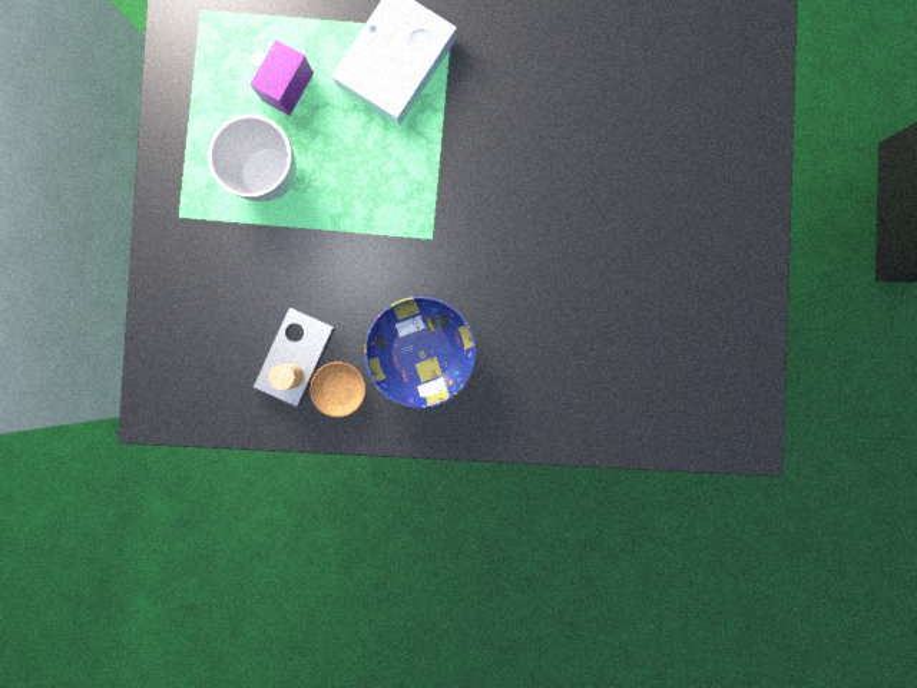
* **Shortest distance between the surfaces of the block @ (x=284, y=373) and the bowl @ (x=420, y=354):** 2.7 inches
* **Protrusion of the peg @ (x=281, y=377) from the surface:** 2.6 inches
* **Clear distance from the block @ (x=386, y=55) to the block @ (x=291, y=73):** 1.7 inches
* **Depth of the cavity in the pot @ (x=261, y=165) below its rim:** 3.6 inches
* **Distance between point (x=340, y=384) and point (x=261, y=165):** 15.5 inches
